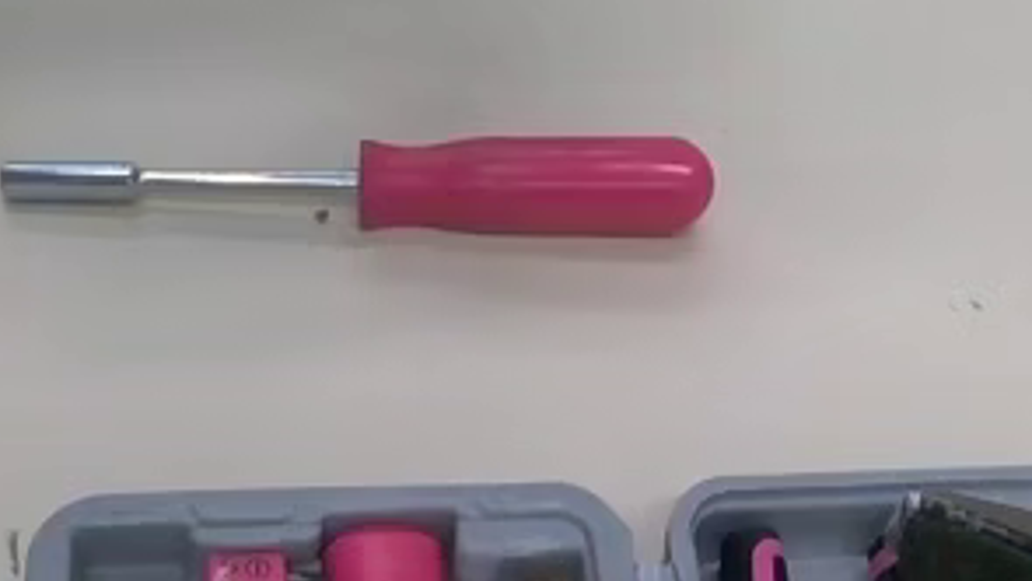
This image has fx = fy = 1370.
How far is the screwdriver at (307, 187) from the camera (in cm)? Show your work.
Physical size ≈ 17.2 cm
Opposite edges: (1, 187), (711, 187)
Size in pixels = 711 − 1 = 710 px
Distance = focal length × physical size / size in pixels = 1370 × 17.2 / 710 = 33.2 cm
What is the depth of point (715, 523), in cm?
27.7
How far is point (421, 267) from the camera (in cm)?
33.2
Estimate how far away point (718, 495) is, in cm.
27.5
